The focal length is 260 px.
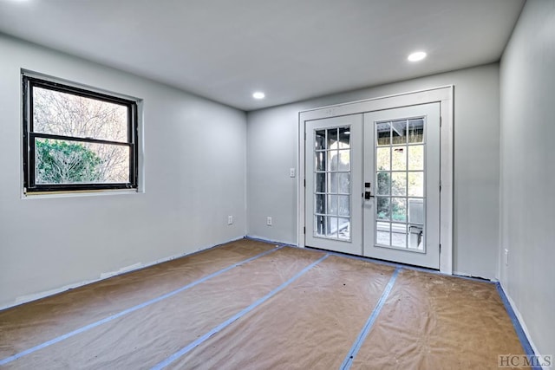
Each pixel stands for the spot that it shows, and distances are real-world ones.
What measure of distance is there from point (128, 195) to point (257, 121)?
249 cm

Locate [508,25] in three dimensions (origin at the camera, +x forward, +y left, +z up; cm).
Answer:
(213, -193, 133)

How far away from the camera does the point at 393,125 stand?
3400 millimetres

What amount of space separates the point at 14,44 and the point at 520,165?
4447 mm

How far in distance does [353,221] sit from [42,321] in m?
3.45

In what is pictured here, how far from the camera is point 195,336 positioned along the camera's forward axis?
1881mm

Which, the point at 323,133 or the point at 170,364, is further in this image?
the point at 323,133

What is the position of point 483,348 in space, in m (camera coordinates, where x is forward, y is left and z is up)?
(1.74, -1.41, -1.12)

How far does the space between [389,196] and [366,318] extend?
1.78 meters

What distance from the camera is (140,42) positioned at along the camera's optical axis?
2.40 m

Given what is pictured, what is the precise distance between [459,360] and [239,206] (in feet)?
12.1

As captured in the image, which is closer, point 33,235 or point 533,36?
point 533,36

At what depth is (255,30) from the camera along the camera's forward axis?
2.22 m

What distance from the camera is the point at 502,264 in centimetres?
264

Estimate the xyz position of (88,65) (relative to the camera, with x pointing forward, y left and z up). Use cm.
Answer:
(277, 205, 130)

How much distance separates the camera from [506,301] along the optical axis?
2.34 meters

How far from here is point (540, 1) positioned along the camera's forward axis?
1.59 metres

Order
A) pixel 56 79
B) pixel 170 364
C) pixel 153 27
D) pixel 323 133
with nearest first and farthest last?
1. pixel 170 364
2. pixel 153 27
3. pixel 56 79
4. pixel 323 133

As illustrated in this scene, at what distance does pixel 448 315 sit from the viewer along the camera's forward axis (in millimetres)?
2150

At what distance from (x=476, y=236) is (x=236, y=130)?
3.82 meters

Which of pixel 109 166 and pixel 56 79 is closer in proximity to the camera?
pixel 56 79

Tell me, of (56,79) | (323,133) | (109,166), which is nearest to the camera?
(56,79)

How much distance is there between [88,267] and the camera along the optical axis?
9.09 feet
